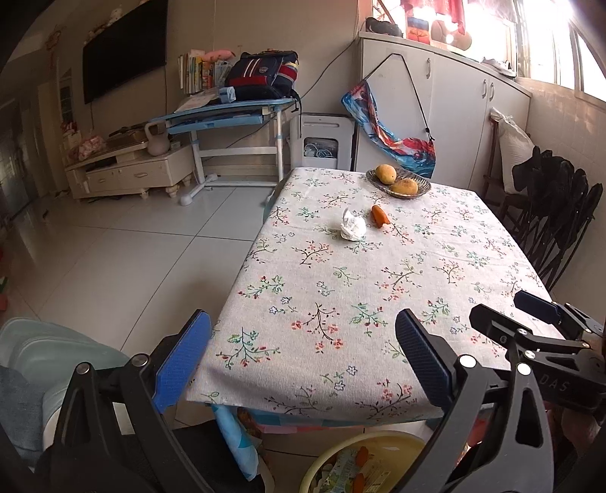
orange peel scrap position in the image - [380, 215]
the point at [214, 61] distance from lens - 1051 millimetres
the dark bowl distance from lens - 478 millimetres
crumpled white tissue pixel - [353, 226]
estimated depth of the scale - Not visible
